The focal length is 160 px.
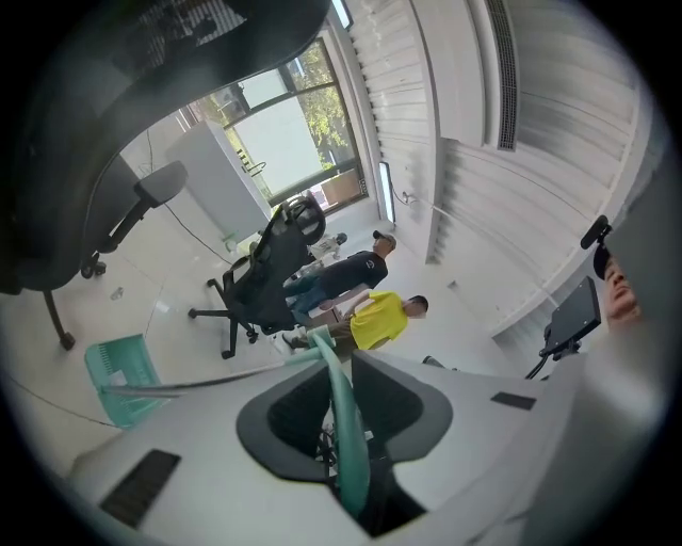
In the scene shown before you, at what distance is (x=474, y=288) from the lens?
3337 mm

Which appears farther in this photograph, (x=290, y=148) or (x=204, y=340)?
(x=290, y=148)

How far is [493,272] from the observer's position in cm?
257.6

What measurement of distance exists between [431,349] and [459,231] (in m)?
2.801

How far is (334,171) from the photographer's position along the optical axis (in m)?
4.649

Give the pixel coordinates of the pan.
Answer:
(122, 371)

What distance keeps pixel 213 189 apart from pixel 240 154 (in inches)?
48.71

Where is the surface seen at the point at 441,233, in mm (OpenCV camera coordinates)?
(2475, -938, 3696)

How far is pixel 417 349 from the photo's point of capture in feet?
11.306

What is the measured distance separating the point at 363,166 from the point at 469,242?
3.914 m

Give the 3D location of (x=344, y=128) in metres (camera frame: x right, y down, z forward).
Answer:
(0.005, -4.169, 3.848)

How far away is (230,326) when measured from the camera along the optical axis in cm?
141.6

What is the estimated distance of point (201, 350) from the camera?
109.3 centimetres

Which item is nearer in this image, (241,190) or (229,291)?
(229,291)

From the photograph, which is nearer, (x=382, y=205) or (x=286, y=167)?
(x=286, y=167)

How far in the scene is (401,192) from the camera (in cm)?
438.7

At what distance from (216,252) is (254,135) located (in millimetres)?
3425

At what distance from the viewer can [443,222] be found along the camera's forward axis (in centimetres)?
341.8
